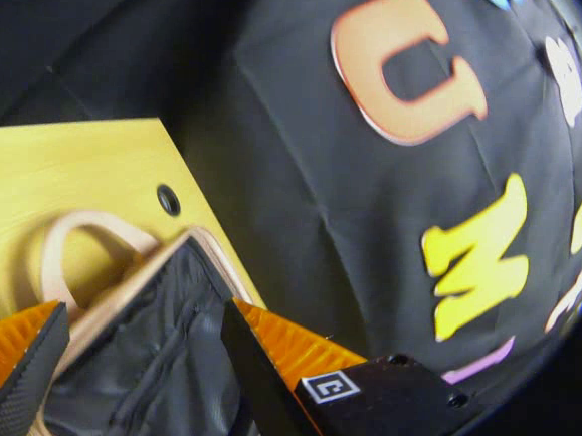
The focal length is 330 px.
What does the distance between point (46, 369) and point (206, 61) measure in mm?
495

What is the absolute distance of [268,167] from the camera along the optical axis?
0.492 metres

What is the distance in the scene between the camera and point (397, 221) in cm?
52.4

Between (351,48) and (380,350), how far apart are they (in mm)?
645

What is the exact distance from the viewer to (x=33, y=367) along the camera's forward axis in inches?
2.74

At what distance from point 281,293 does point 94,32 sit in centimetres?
62.3

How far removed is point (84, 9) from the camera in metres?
0.313

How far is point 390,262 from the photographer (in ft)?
1.810

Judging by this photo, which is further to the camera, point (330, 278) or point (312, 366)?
point (330, 278)

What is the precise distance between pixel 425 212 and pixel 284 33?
0.390m

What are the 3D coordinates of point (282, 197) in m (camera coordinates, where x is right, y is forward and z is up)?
(-0.013, 0.511, 0.037)

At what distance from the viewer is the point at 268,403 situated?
94 millimetres

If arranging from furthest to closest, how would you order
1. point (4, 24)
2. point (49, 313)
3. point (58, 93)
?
point (58, 93) > point (4, 24) > point (49, 313)

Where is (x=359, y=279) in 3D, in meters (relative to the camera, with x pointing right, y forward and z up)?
(0.131, 0.564, -0.125)

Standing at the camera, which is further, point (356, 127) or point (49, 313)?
point (356, 127)

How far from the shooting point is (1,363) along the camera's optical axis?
2.32 inches

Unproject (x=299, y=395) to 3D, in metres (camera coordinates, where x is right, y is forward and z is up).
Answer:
(0.009, 0.081, -0.058)

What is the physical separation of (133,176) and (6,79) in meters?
0.350

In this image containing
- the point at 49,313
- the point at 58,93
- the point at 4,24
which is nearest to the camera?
the point at 49,313

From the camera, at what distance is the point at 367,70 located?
17.34 inches

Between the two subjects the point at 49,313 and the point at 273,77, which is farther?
the point at 273,77

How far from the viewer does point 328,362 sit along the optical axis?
0.334 feet

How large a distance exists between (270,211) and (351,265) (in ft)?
0.594
